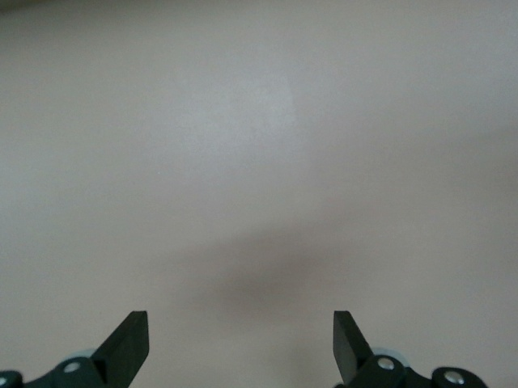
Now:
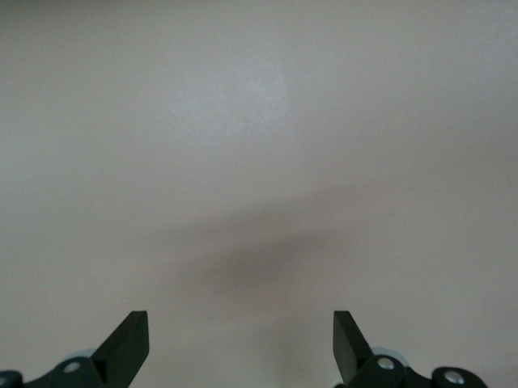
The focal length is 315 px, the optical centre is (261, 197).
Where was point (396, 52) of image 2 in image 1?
[398, 57]
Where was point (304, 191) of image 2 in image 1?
[314, 198]
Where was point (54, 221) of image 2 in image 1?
[66, 235]
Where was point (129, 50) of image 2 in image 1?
[138, 66]
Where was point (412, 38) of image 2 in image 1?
[413, 43]
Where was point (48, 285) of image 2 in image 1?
[60, 300]
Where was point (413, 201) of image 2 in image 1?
[424, 204]
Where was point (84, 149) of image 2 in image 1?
[95, 162]
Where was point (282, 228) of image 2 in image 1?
[293, 235]
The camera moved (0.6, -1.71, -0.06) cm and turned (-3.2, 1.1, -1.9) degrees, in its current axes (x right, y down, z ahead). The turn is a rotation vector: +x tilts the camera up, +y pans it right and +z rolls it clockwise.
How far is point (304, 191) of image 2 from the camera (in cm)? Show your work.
In image 1: (314, 198)
Lens distortion: small
Without the rotation = (314, 198) rotated by (3.2, -1.1, 1.9) degrees = (308, 182)
Parallax in y = 182 - 191 = -9 px, too small to triangulate
Depth by eye: about 58.4 cm
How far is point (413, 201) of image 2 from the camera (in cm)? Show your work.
In image 1: (424, 204)
Lens distortion: small
Without the rotation = (424, 204) rotated by (3.2, -1.1, 1.9) degrees = (416, 192)
Parallax in y = 192 - 201 = -9 px, too small to triangulate
Depth by eye: about 59.5 cm
